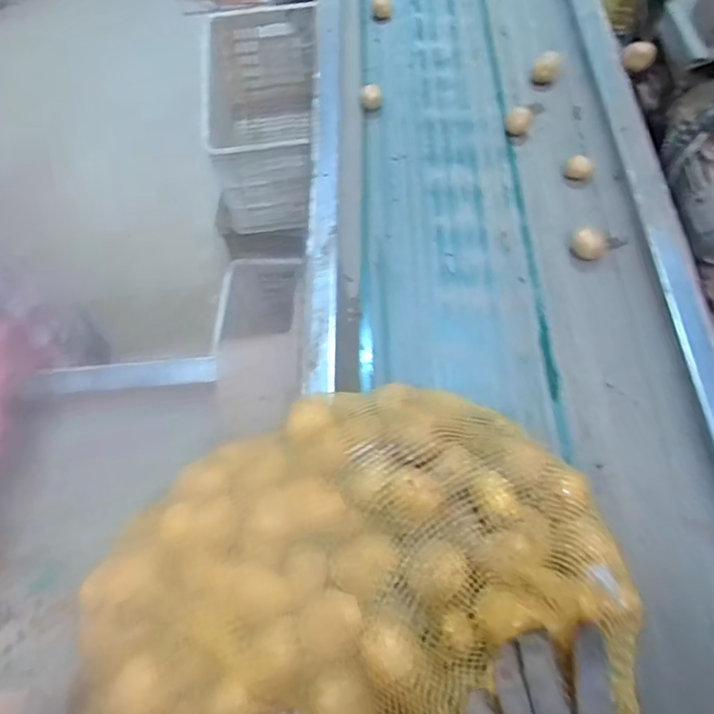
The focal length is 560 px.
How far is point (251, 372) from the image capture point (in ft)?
2.86

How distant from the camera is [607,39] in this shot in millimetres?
904

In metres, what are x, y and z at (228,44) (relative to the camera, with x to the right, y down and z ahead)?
(-0.340, -0.828, 1.477)

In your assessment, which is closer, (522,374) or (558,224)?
(522,374)

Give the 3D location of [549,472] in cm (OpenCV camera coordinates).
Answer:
(17.9, 10.8, 52.0)

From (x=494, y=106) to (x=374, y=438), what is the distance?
64.8cm

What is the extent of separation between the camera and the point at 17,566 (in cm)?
78.4

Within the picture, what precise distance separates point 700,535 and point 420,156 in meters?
0.64

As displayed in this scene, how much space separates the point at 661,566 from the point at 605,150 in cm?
57.9

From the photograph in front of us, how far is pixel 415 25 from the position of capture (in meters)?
1.02

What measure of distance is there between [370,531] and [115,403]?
550 mm

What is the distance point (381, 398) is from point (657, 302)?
386 mm

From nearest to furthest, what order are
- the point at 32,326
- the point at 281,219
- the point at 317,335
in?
the point at 317,335
the point at 32,326
the point at 281,219

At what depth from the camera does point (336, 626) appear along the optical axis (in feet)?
1.52

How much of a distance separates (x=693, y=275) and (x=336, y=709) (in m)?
0.65

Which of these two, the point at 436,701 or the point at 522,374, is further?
the point at 522,374

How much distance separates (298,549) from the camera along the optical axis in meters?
0.51

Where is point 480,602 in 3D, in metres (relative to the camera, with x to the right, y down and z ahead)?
(0.100, 0.200, 0.452)

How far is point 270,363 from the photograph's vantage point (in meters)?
0.87

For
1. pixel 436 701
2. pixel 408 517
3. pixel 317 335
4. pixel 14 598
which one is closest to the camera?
pixel 436 701

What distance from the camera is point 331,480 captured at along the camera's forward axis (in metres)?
0.51

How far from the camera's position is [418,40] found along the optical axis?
1.00 meters
